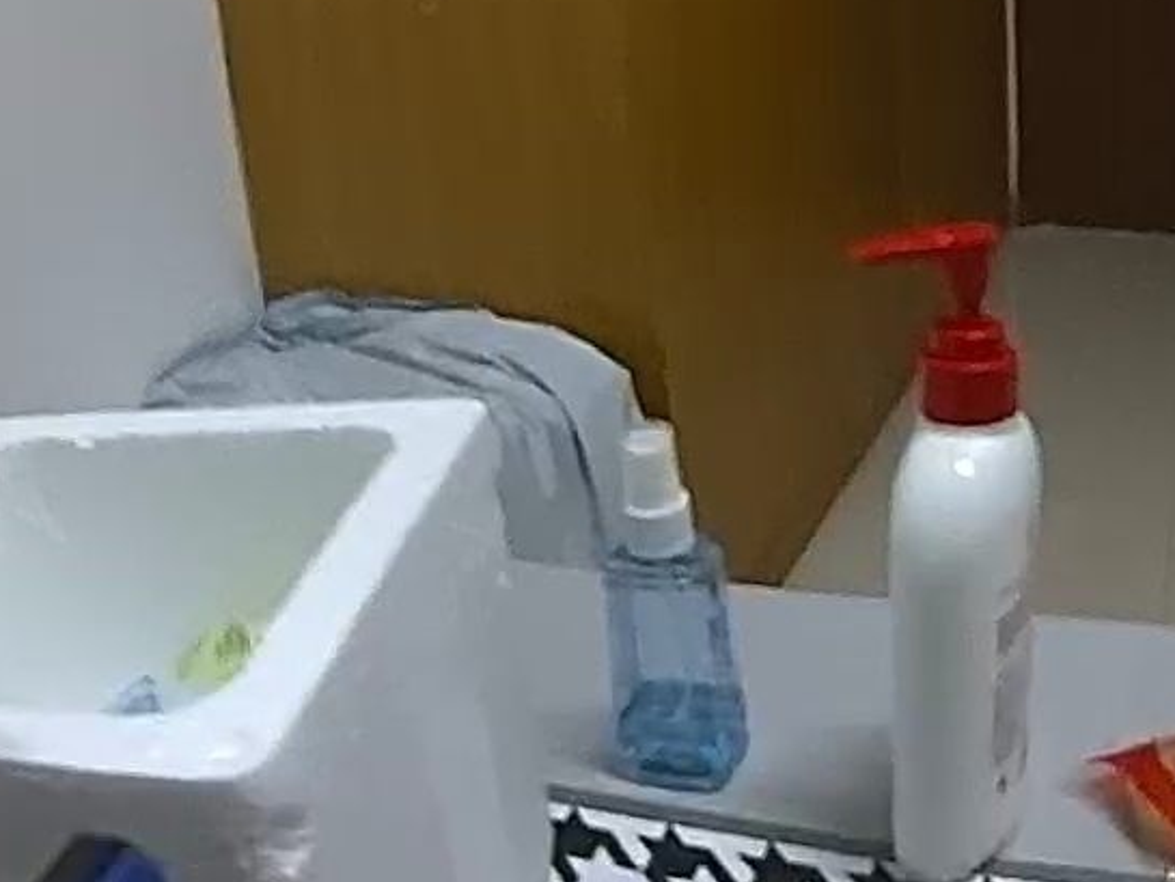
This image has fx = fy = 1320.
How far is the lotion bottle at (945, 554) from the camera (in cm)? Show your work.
Real span ≈ 4.1 cm
Edges: (889, 558), (1033, 548)
Span in the image = √((1033 - 889)² + (558 - 548)²) = 144 px
Distance = focal length · real span / span in the image = 1320 · 4.1 / 144 = 37.6 cm
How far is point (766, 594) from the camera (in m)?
0.57
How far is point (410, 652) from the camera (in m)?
0.29
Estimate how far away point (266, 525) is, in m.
0.37
